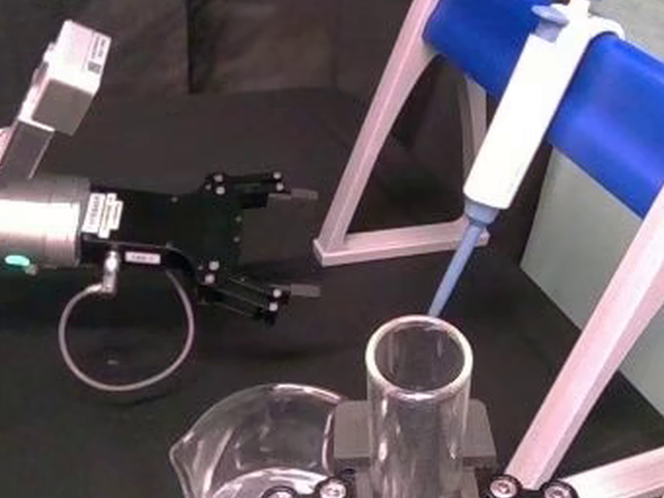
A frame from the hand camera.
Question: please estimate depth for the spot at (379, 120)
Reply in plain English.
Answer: The depth is 59.5 cm.

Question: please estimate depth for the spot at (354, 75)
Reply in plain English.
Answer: The depth is 95.7 cm.

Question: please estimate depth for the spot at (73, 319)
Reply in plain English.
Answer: The depth is 57.0 cm.

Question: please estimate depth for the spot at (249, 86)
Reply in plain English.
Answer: The depth is 93.2 cm.

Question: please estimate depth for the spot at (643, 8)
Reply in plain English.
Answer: The depth is 85.0 cm.

